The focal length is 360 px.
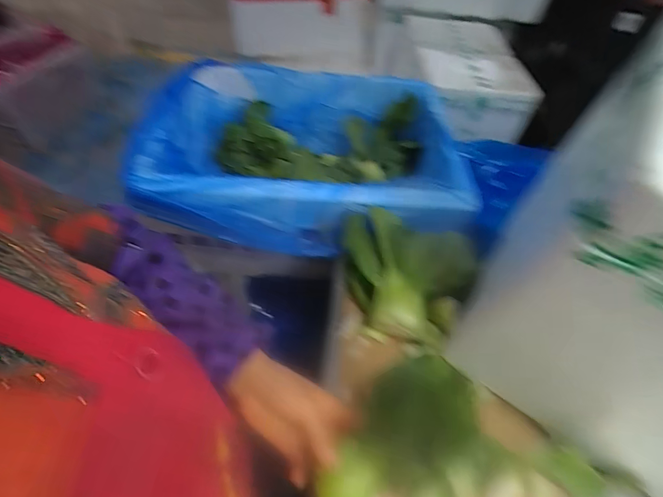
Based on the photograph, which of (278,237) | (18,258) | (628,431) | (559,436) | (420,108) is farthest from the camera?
(420,108)

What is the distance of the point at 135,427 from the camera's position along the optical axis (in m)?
0.204

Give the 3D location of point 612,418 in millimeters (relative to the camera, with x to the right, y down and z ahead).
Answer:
(300, 181, 381)

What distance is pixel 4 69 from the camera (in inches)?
61.93

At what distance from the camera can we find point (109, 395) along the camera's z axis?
0.657 feet

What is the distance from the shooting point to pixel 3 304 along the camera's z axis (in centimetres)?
18.1

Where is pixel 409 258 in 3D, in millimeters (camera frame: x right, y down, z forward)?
(118, 15, 540)

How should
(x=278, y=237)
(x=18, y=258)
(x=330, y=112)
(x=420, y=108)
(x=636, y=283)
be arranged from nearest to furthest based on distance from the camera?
(x=18, y=258) < (x=636, y=283) < (x=278, y=237) < (x=420, y=108) < (x=330, y=112)

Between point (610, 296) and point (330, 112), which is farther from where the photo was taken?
point (330, 112)

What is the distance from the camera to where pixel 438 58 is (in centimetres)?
124.5

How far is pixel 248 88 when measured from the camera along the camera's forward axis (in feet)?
2.691

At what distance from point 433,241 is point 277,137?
518 millimetres

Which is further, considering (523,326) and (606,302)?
(523,326)

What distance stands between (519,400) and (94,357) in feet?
1.513

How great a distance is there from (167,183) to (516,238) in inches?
22.15

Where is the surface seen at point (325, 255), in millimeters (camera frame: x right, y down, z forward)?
(-11, 12, 615)

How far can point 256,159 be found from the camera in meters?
0.856

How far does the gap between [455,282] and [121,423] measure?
0.450 metres

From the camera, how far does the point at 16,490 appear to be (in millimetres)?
158

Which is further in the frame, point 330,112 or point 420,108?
point 330,112

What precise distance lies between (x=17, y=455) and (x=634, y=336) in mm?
490

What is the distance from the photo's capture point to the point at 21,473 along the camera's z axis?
160mm
